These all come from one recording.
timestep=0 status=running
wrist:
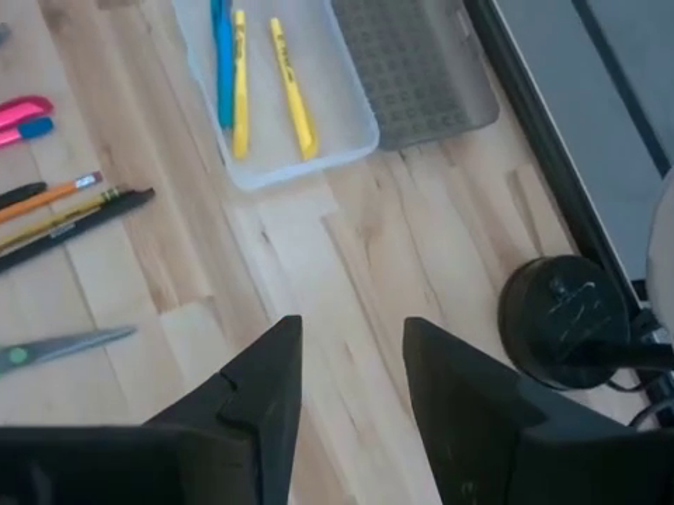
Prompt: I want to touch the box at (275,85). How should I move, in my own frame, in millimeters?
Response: left by 44 millimeters, then up by 56 millimeters, then forward by 346 millimeters

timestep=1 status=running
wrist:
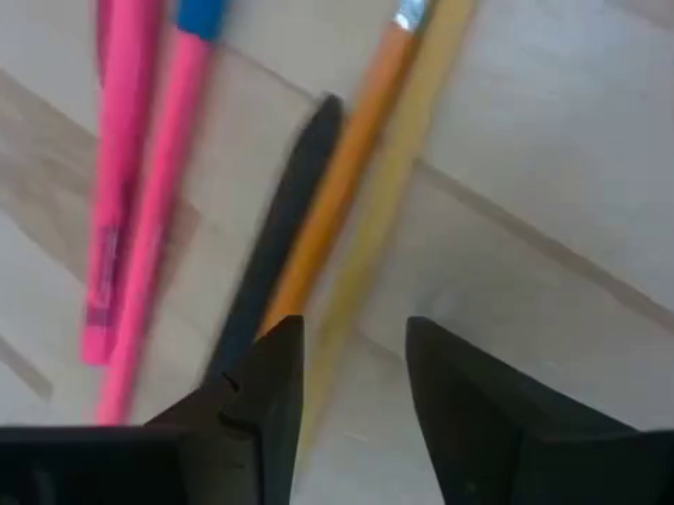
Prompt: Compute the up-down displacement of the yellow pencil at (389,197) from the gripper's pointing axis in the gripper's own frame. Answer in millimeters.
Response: up by 30 millimeters

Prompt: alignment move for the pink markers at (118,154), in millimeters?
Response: left by 67 millimeters, then up by 37 millimeters

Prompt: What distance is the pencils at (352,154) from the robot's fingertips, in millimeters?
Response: 43 millimeters

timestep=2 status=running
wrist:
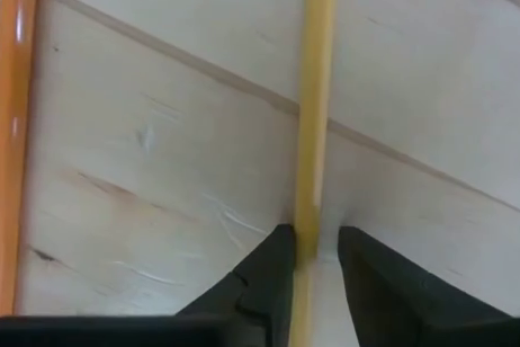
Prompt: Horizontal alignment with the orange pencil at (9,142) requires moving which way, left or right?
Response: left

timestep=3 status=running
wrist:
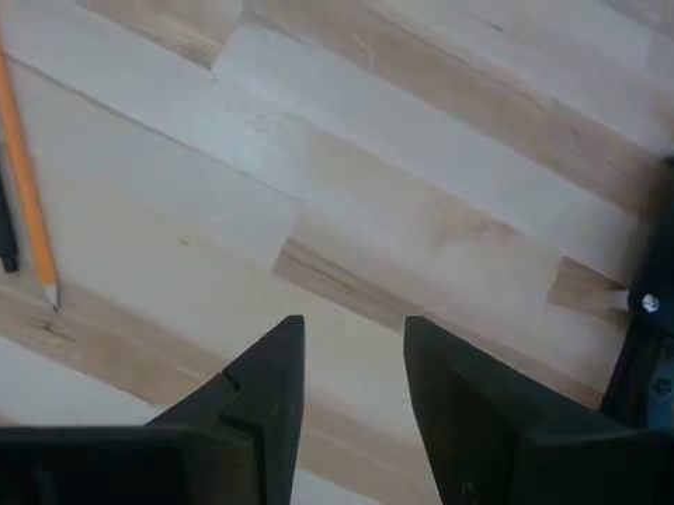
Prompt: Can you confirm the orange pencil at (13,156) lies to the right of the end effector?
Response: no

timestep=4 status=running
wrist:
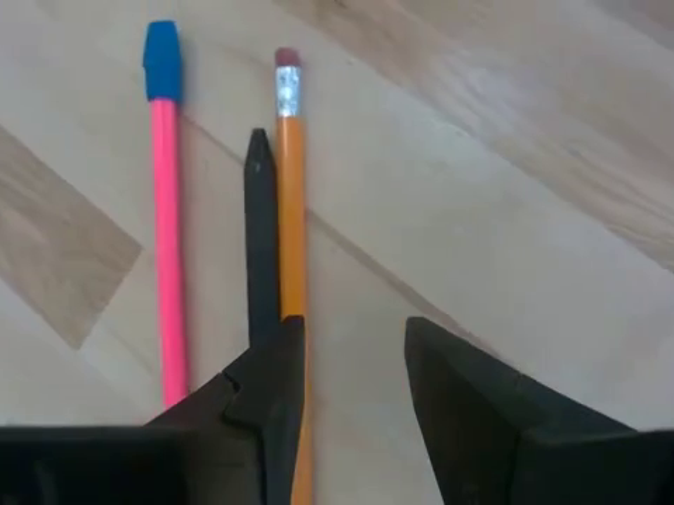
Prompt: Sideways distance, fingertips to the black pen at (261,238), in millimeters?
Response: left by 26 millimeters

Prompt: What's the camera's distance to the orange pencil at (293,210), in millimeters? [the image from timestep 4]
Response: 136 millimeters

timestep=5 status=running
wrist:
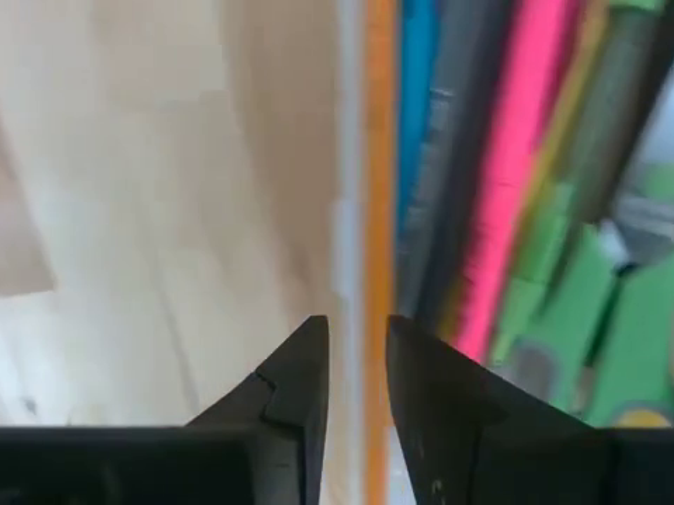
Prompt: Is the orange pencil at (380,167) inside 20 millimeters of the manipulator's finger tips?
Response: no

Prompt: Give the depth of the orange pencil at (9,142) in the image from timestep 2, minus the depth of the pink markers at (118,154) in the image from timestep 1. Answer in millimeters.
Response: -43 millimeters

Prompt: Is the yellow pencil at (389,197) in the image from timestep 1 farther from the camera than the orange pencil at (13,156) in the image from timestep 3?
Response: no

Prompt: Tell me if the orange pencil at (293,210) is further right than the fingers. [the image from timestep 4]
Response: no

